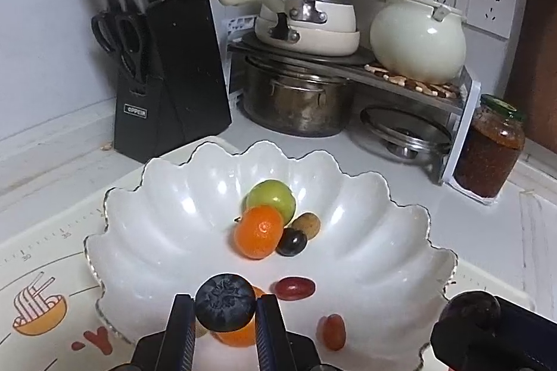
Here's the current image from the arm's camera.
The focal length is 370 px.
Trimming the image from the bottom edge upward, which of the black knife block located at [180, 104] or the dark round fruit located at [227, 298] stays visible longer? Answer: The black knife block
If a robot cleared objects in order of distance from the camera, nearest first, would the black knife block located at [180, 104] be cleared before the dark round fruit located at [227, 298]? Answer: No
